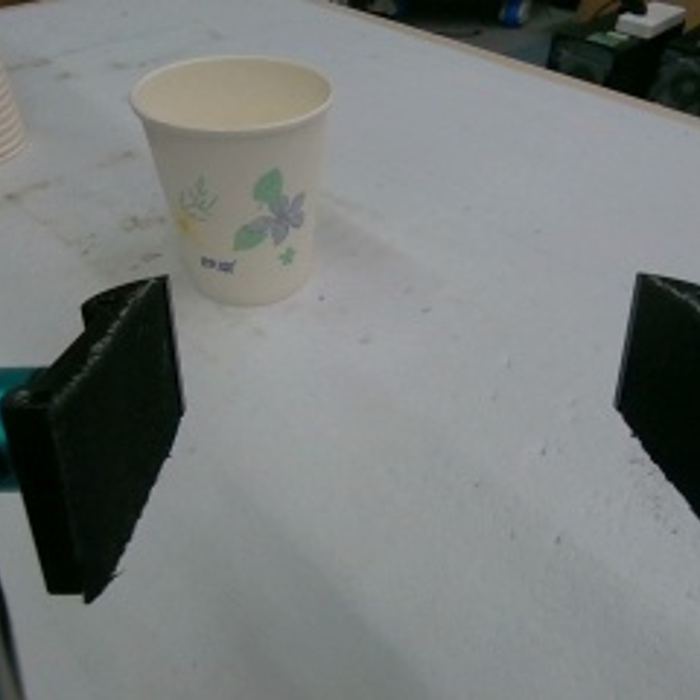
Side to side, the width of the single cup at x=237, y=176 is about 2.3 in.
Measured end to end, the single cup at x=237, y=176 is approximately 3.9 in.
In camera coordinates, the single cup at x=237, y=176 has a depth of 8.6 in.
